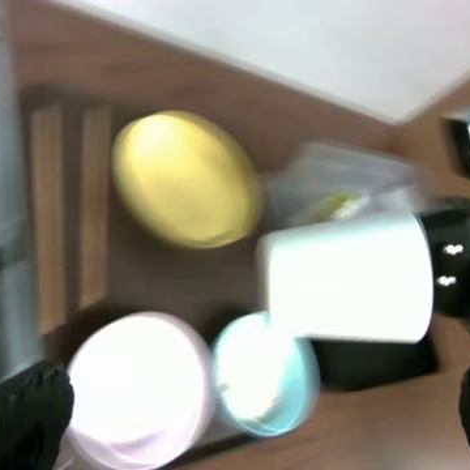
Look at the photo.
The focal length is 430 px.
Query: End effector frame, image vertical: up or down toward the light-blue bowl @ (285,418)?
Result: Down.
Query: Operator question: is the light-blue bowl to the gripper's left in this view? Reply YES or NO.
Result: NO.
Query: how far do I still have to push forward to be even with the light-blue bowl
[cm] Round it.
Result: 25 cm.
